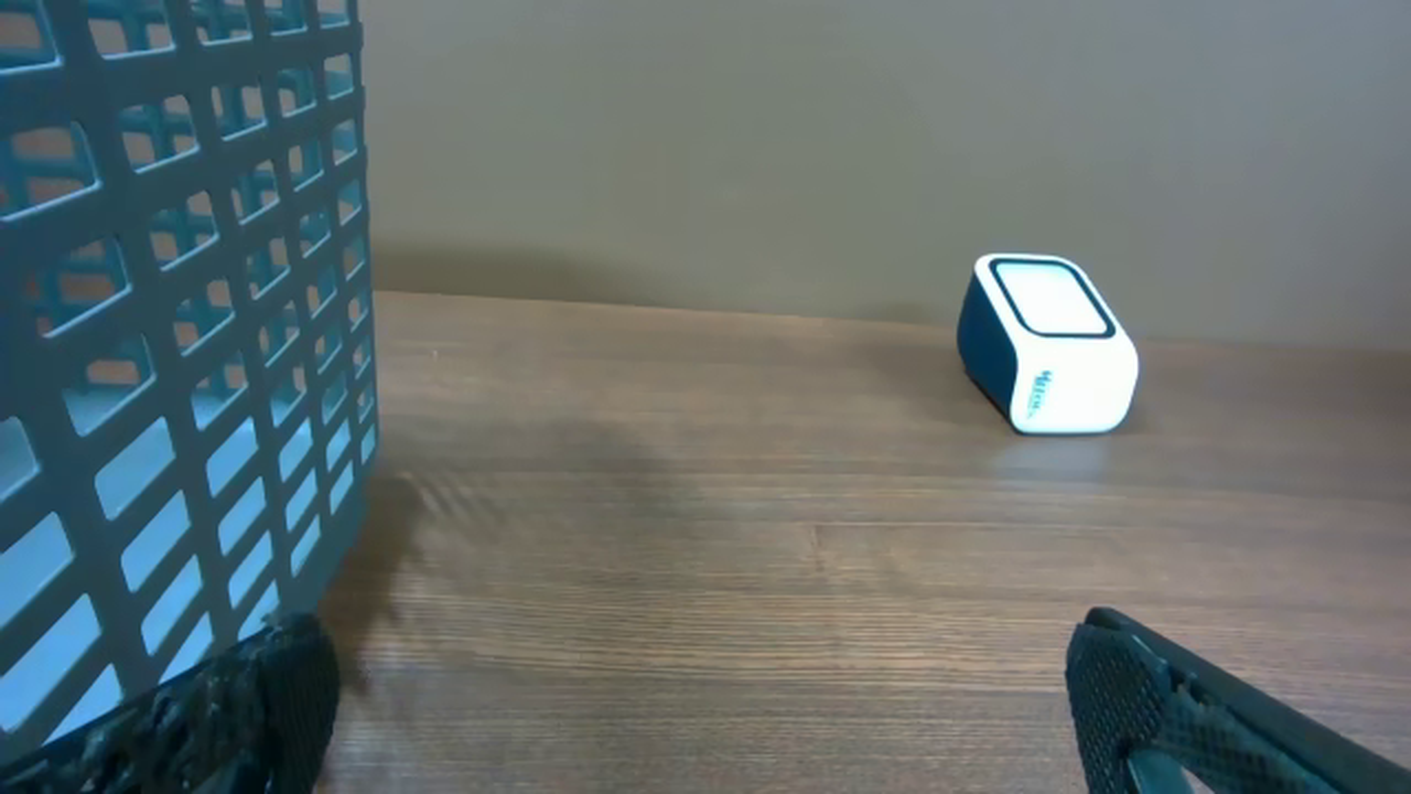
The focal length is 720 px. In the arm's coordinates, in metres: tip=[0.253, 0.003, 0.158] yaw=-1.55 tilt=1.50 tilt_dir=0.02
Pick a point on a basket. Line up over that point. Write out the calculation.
Basket: pixel (188, 389)
Going straight down, the gripper lands: below the image
Offset right in the image: about -0.133 m
Offset up in the image: about 0.094 m
Image right, in the arm's axes = (cos(yaw), sin(yaw)) = (cos(-1.55), sin(-1.55)) = (0.021, -1.000)
Image up, in the arm's axes = (-sin(yaw), cos(yaw)) = (1.000, 0.021)
Move = offset right * image right + offset up * image up = -0.133 * (0.021, -1.000) + 0.094 * (1.000, 0.021) = (0.091, 0.135) m
Target = tip + move = (0.253, 0.003) + (0.091, 0.135) = (0.344, 0.138) m
Length of the move = sqrt(0.091^2 + 0.135^2) = 0.163 m
Already lined up (within 0.02 m)? 0.163 >= 0.02, so no
